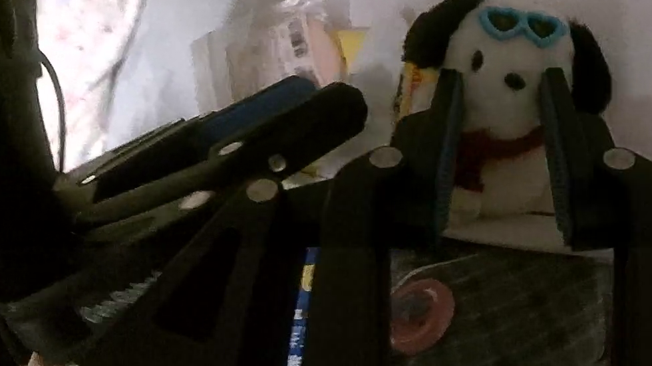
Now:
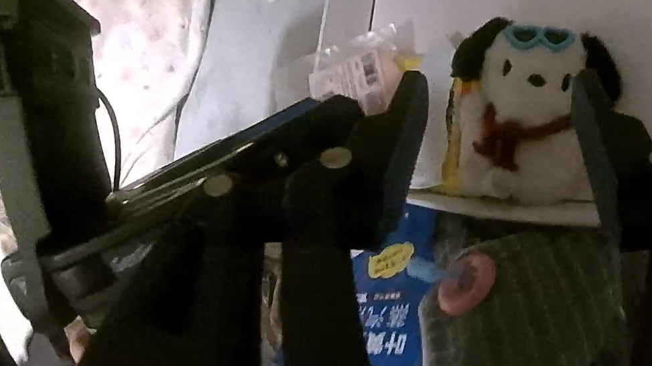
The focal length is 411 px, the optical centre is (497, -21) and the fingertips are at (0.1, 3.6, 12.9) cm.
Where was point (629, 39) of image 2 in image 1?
[618, 30]
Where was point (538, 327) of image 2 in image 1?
out of view
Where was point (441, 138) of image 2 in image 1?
[382, 134]
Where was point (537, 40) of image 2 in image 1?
[519, 30]
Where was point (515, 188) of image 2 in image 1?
[480, 208]
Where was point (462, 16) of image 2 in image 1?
out of view
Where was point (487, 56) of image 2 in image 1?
[452, 43]
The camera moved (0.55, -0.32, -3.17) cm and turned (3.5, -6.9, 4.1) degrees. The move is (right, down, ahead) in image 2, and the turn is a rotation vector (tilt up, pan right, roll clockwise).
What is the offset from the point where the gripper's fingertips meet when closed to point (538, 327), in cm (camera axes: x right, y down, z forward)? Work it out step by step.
Same point in image 1: out of view, so can't triangulate
Estimated depth ≈ 8.6 cm
Right of the camera ≈ 1.2 cm
Down from the camera ≈ 10.1 cm
From the fingertips = (right, down, depth) − fingertips = (1.2, 10.1, 8.6) − (0.1, 3.6, 12.9) = (1.1, 6.5, -4.3) cm
Between the fingers? no
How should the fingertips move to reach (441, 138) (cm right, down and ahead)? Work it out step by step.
Same point in image 1: (382, 134)
Lens distortion: large, but it has little effect on this depth
Without the rotation = (382, 134) rotated by (-3.5, 6.9, -4.1) degrees = (444, 165)
Shift in y = 165 − 138 = 27 px
Pixels from centre = 165 − (-21) = 186 px
Depth = (focal length × move down − pixels from centre × move ahead) ÷ shift = (411 × (-0.32) − 186 × (-3.17)) ÷ 27 = (-131.52 − (-589.62)) ÷ 27 = 458.1 ÷ 27 = 17.0 cm
Right of the camera ≈ -2.5 cm
Down from the camera ≈ 7.0 cm
From the fingertips = (right, down, depth) − fingertips = (-2.5, 7.0, 17.0) − (0.1, 3.6, 12.9) = (-2.6, 3.4, 4.1) cm
Between the fingers? no
